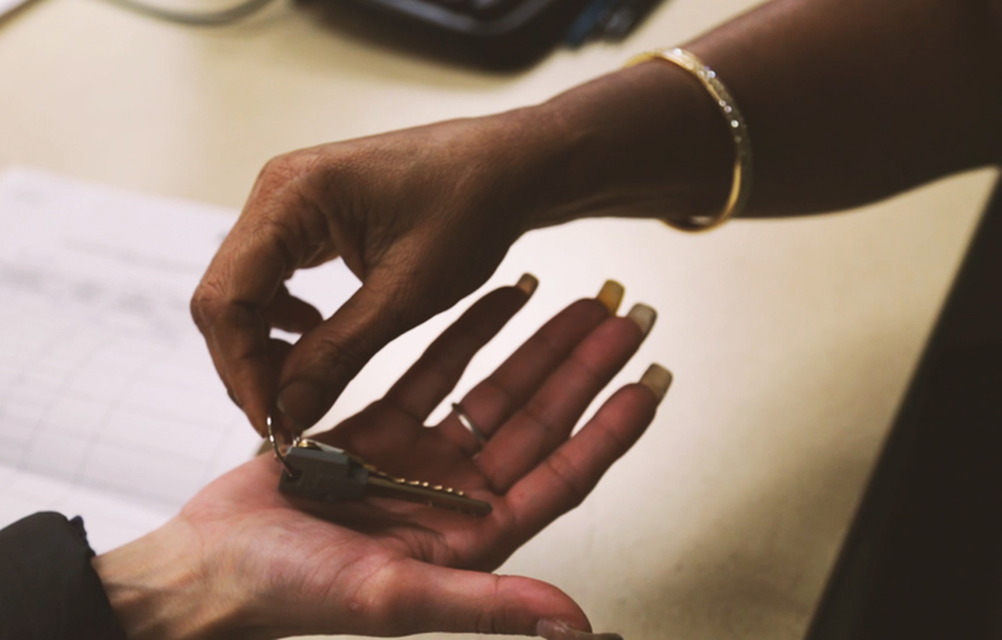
| longest side of the key near [362, 480] | 6.0 cm |
| viewer distance to the gold bangle bracelet | 40.2 cm |
| the key near [362, 480] depth estimate | 34.0 cm |
